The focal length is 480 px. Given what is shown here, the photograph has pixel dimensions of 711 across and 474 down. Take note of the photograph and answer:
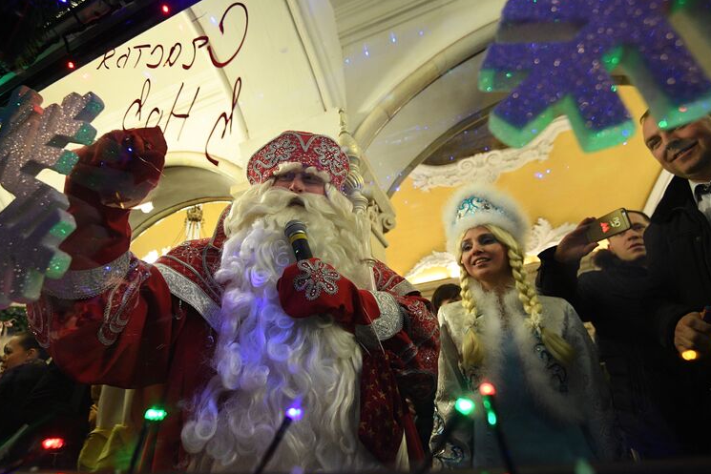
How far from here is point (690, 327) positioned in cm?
76

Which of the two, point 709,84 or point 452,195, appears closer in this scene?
point 709,84

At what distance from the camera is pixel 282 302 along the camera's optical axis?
1005mm

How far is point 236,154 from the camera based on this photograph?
7.59 feet

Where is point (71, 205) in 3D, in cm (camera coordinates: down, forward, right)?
(-5, 82, -48)

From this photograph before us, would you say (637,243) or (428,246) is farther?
(428,246)

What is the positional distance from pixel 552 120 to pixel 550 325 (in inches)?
14.3

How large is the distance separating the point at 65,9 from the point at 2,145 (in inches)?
16.0

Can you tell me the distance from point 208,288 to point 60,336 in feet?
1.09

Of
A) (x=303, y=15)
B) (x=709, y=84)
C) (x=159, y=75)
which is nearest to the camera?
(x=709, y=84)

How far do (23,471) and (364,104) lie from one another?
1.59 m

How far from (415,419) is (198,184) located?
2.09m

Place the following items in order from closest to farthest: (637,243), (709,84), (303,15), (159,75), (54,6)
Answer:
(709,84), (637,243), (54,6), (159,75), (303,15)

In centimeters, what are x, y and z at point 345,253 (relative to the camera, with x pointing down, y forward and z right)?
(4, 129, -3)

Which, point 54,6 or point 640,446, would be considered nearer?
point 640,446

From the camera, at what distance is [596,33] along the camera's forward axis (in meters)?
0.74

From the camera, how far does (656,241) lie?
2.78ft

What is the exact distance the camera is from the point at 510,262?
3.18 ft

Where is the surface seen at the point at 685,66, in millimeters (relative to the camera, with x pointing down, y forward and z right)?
(-242, 681, 467)

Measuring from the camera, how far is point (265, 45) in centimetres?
176

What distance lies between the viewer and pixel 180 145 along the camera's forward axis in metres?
2.21

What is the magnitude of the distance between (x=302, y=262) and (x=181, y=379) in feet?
1.16

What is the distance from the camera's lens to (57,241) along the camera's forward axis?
2.42 ft
